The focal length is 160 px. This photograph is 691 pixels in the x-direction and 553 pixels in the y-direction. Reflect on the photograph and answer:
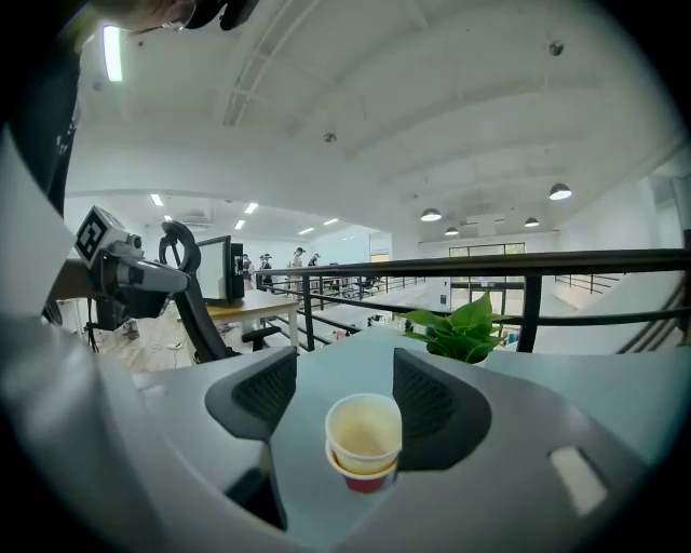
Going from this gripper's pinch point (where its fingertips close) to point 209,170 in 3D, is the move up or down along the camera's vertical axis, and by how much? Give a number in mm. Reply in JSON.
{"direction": "up", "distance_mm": 1634}

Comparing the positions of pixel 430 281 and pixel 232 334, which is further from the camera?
pixel 430 281

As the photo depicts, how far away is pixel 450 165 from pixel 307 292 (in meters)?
4.62

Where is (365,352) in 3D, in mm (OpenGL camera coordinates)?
(59, -243, -453)

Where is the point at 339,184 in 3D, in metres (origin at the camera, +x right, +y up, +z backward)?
(-0.144, 2.111, -3.729)

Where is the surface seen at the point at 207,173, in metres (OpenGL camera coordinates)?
(-2.152, 1.522, -1.884)

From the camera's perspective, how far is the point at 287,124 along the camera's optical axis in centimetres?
226.7

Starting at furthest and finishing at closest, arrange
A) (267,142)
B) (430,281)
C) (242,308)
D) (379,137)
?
(430,281) → (379,137) → (267,142) → (242,308)

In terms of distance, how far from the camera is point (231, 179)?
2.19m

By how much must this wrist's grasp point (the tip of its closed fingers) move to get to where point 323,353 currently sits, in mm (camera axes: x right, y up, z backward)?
(-59, -194, -347)

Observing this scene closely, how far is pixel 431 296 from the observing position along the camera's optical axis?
23.794 feet

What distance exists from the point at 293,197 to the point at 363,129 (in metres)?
1.94

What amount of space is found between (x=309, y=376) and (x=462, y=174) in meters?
5.46

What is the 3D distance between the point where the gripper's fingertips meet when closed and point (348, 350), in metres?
0.41

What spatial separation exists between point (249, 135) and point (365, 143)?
2.29 metres

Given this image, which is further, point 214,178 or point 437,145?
point 437,145

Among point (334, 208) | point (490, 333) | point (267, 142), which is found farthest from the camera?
point (334, 208)

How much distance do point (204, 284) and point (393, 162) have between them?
4467mm

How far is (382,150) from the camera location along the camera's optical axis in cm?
320.8

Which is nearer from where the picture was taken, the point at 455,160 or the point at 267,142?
the point at 267,142

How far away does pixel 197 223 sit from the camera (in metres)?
5.25

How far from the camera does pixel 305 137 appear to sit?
2657mm

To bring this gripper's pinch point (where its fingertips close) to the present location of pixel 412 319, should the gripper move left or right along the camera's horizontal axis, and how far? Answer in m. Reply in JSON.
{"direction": "right", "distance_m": 0.138}

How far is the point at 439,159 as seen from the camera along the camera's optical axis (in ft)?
10.72

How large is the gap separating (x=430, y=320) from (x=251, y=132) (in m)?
3.60

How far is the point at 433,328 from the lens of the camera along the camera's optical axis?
0.26 meters

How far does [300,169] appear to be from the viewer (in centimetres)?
300.4
